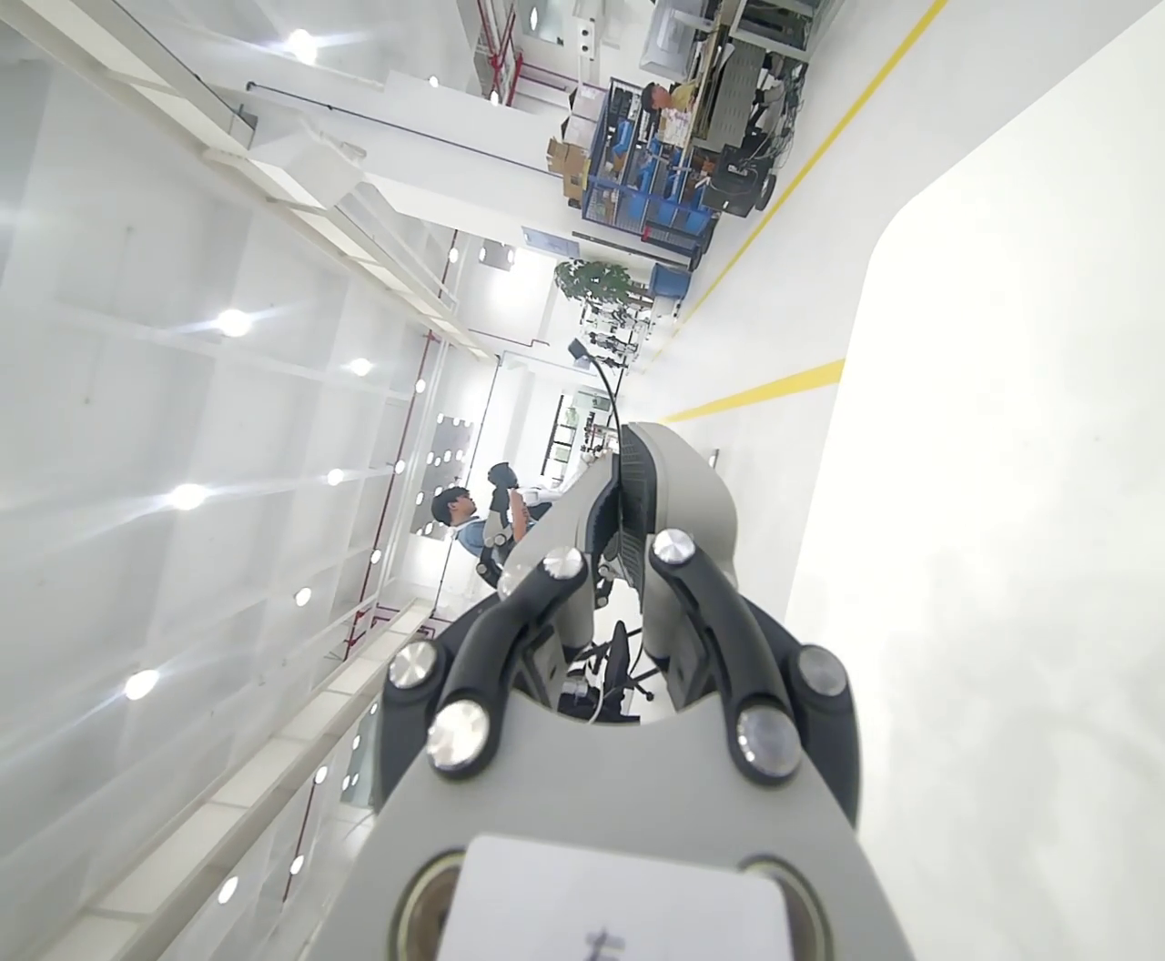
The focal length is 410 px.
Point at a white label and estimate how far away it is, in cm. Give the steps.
Pixel: (528, 899)
Edges: (454, 898), (782, 898)
Apparent size = 782 − 454 = 328 px
Physical size ≈ 3.5 cm
Distance = focal length × physical size ÷ apparent size = 410 × 3.5 ÷ 328 = 4.4 cm
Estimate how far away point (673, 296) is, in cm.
521.3
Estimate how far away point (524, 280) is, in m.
6.990
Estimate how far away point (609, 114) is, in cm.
401.6
